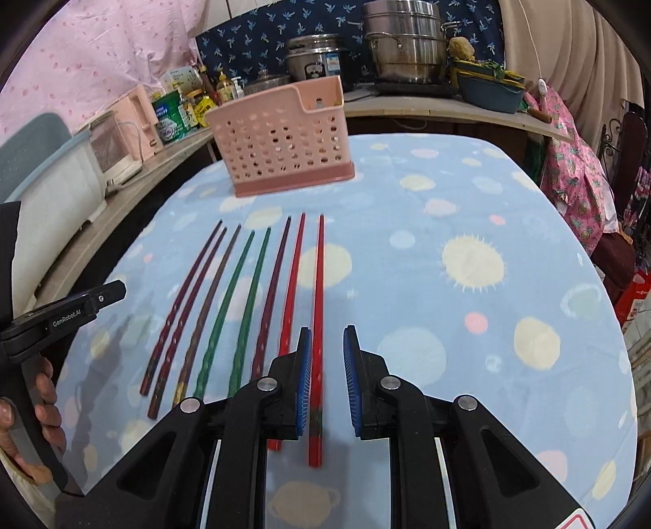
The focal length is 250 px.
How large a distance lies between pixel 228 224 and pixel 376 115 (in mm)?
465

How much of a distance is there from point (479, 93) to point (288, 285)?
2.525 ft

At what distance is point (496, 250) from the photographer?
7.94 inches

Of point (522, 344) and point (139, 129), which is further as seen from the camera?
point (139, 129)

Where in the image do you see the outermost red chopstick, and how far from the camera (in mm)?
(318,309), 196 mm

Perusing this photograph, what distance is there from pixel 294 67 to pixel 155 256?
82.6 centimetres

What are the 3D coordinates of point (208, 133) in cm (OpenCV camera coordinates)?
(-31.9, -37.6, 54.8)

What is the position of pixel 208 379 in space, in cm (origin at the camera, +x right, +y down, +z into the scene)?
(-9.4, 8.3, 17.0)

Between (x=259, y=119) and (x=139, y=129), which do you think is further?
(x=139, y=129)

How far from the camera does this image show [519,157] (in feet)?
1.954

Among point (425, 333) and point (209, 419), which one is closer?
point (209, 419)

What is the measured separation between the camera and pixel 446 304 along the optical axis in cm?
17.9

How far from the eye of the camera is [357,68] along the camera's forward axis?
34.09 inches

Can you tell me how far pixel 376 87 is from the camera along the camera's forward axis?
2.078ft

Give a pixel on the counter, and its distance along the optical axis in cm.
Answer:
[434, 110], 48.4 cm

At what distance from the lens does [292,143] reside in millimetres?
295

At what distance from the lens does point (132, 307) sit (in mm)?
242

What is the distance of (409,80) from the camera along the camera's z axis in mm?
596

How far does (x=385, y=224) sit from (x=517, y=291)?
0.148 meters
